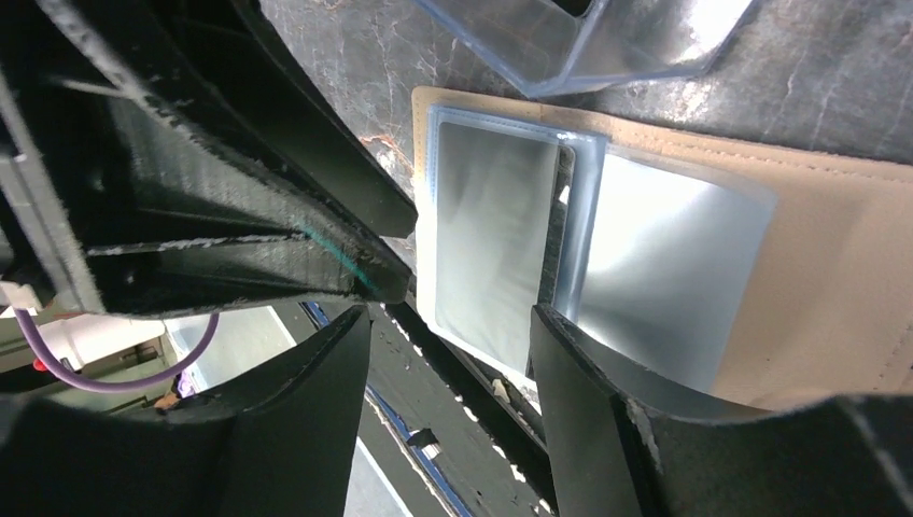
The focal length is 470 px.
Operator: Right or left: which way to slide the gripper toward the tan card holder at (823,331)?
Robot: right
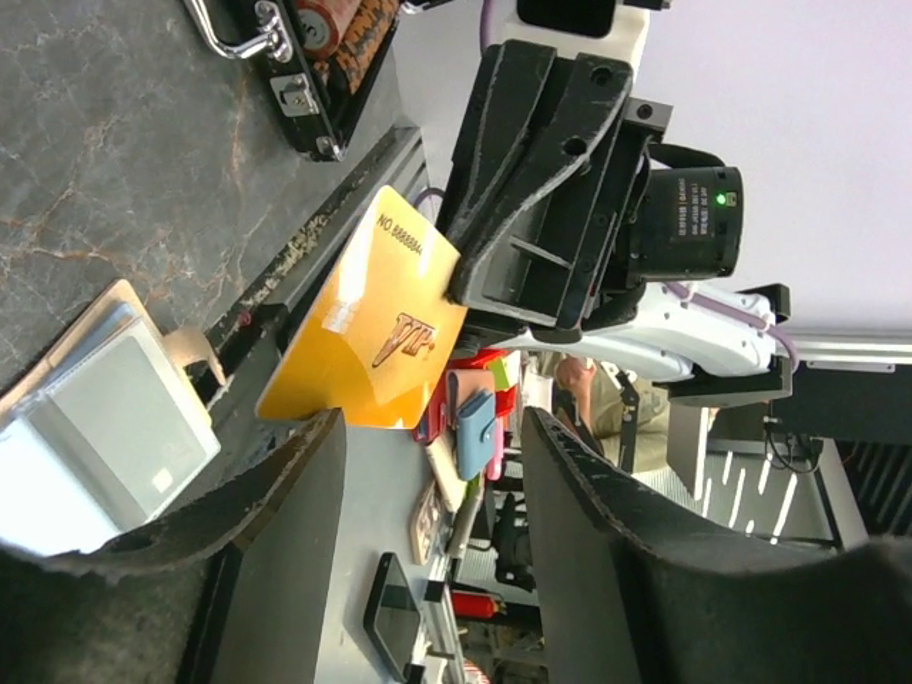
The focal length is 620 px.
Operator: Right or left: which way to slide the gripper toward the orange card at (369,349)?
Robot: left
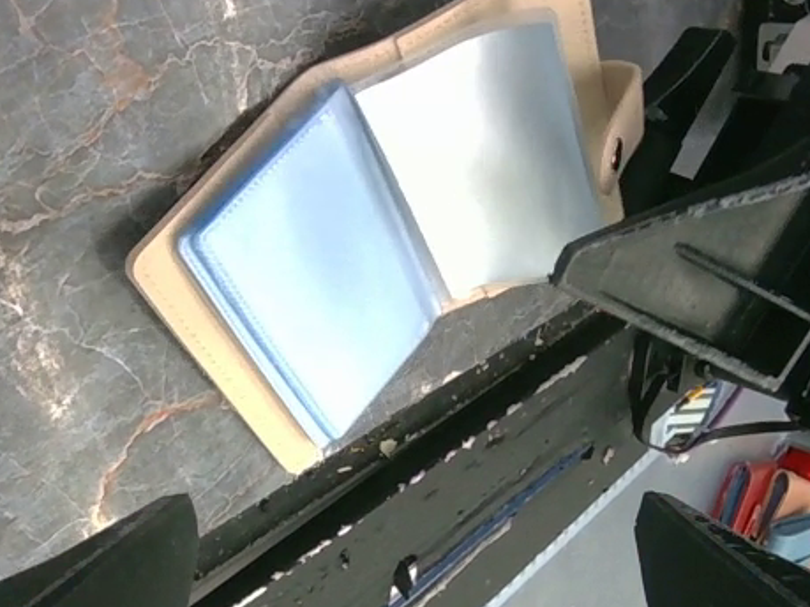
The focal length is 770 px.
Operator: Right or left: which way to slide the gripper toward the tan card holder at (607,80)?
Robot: right
